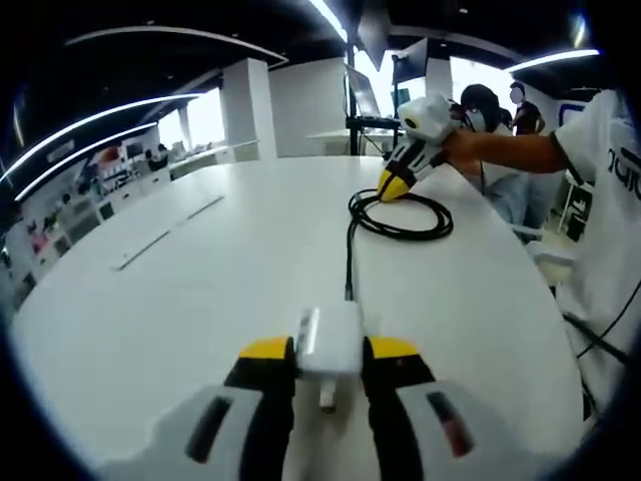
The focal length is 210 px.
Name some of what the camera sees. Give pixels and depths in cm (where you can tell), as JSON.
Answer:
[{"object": "black cable", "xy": [399, 213]}, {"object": "large white tabletop", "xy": [200, 271], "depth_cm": 21.5}, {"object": "small white charger adapter", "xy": [330, 341], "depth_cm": 9.3}]

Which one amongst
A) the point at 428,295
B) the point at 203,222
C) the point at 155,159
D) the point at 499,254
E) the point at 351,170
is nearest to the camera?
the point at 428,295

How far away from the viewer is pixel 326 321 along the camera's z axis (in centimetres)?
10.5

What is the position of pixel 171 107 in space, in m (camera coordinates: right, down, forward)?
(-4.306, -3.684, 3.826)

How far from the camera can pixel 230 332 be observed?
145 mm

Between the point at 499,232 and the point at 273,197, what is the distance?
0.403m

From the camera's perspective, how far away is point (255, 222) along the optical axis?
12.31 inches

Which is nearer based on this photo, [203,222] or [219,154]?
[203,222]

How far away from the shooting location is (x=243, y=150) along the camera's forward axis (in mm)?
3607

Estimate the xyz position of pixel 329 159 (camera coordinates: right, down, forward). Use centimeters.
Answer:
(1.2, -28.1, 70.9)

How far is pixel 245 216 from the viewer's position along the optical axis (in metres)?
0.336

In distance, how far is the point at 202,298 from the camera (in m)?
0.178

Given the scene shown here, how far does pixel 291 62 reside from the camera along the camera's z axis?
11.871ft

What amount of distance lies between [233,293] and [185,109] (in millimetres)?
6542

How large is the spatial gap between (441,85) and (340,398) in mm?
5228

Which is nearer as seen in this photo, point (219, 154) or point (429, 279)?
point (429, 279)

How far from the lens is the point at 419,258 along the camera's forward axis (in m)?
0.209

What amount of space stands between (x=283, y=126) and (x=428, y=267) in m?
5.159
